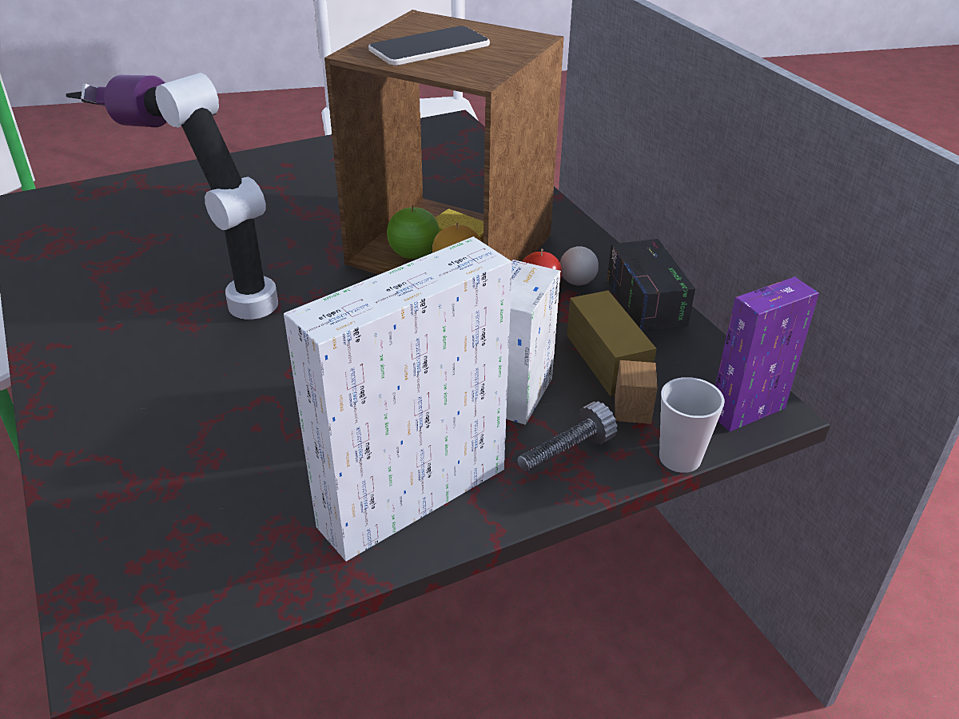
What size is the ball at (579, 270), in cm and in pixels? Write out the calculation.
Real size ≈ 5.5 cm
Endpoints: (579, 246), (579, 284)
Apparent size = 284 - 246 = 38 px
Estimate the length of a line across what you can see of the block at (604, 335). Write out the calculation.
Real size ≈ 8.1 cm
Endpoints: (581, 355), (629, 316)
Apparent size = √((629 - 581)² + (355 - 316)²) = 62 px
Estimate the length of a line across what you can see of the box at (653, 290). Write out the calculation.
Real size ≈ 15.1 cm
Endpoints: (618, 243), (680, 326)
Apparent size = √((680 - 618)² + (326 - 243)²) = 104 px
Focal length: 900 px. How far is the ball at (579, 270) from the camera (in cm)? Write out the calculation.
Depth = focal length × real size / apparent size = 900 × 5.5 / 38 = 130.3 cm
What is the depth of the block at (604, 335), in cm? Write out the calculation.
Depth = focal length × real size / apparent size = 900 × 8.1 / 62 = 117.6 cm
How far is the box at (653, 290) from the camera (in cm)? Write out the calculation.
Depth = focal length × real size / apparent size = 900 × 15.1 / 104 = 130.7 cm
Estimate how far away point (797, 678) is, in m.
1.706
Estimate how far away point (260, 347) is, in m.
1.201
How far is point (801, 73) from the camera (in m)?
4.156
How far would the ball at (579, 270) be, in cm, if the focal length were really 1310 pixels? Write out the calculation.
Depth = focal length × real size / apparent size = 1310 × 5.5 / 38 = 189.6 cm
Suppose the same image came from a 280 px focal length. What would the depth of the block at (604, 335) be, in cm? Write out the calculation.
Depth = focal length × real size / apparent size = 280 × 8.1 / 62 = 36.6 cm
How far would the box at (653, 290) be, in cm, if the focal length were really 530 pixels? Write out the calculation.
Depth = focal length × real size / apparent size = 530 × 15.1 / 104 = 77.0 cm
